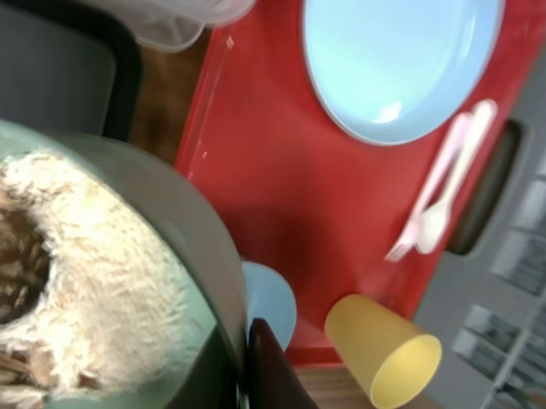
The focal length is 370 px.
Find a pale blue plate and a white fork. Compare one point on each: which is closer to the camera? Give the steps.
Pale blue plate: pixel (397, 51), depth ≈ 29.3 cm
White fork: pixel (453, 142), depth ≈ 34.5 cm
Compare the depths: 29.3 < 34.5
Answer: pale blue plate
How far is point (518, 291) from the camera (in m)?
0.349
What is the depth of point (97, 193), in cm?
10.2
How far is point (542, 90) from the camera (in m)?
0.350
